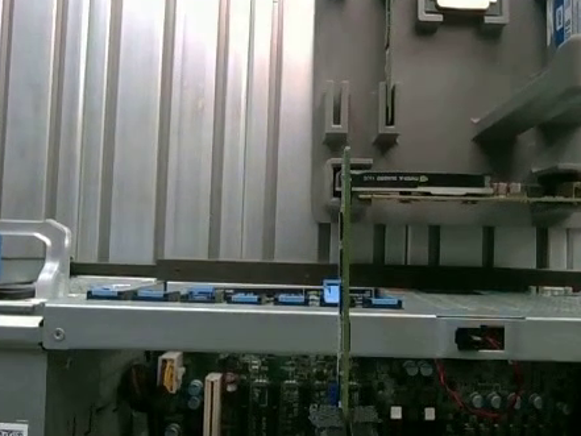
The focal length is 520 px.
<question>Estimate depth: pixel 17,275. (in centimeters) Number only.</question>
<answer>30.7</answer>
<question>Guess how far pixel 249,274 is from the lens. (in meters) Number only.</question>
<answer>0.358</answer>
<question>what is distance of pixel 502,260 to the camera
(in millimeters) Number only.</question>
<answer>369</answer>
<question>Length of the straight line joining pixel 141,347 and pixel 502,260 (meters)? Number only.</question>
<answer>0.269</answer>
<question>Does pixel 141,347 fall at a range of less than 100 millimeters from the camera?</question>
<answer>no</answer>
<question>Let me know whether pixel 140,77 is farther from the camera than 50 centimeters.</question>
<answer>no</answer>
